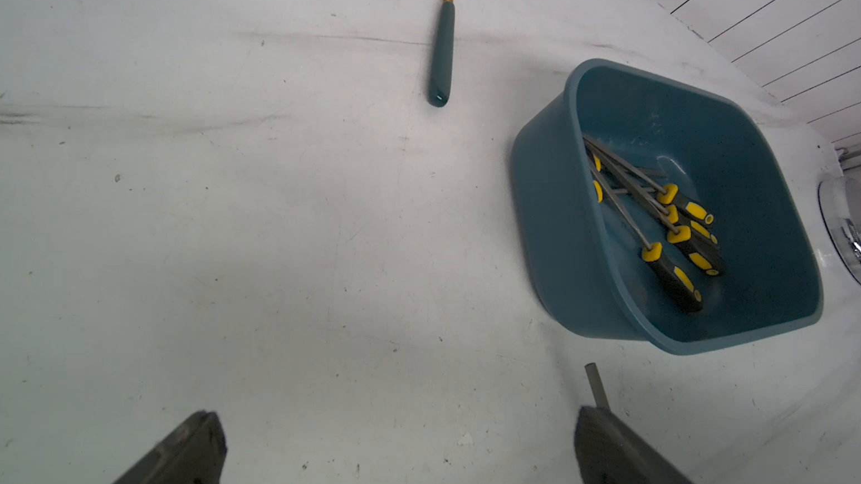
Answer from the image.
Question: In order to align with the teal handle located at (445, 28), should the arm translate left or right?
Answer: I'd say right.

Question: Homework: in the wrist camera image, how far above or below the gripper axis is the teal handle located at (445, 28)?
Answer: 0.077 m up in the wrist view.

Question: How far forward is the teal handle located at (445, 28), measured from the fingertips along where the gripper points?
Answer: The teal handle located at (445, 28) is 0.227 m ahead.

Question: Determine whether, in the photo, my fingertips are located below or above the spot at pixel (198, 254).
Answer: The fingertips appear below the spot at pixel (198, 254) in the photo.

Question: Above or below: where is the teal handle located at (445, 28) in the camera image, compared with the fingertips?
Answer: The teal handle located at (445, 28) appears above the fingertips in the camera image.

